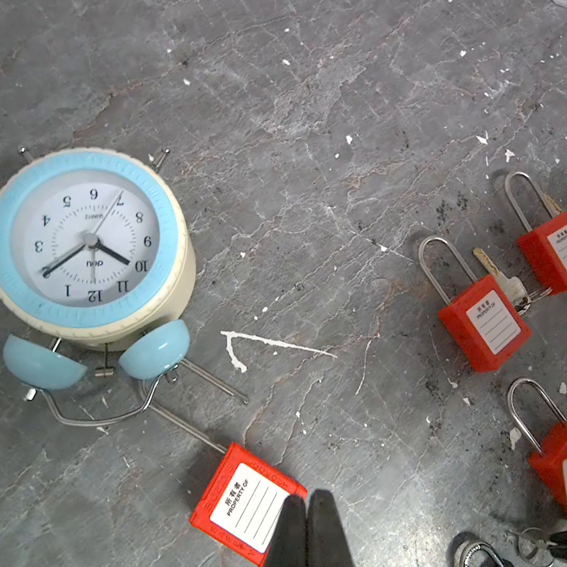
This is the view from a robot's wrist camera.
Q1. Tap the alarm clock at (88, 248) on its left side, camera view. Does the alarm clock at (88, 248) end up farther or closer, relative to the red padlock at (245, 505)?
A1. closer

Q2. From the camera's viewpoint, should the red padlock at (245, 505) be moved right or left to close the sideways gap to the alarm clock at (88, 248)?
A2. left

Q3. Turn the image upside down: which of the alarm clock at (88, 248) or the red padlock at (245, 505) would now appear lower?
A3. the alarm clock

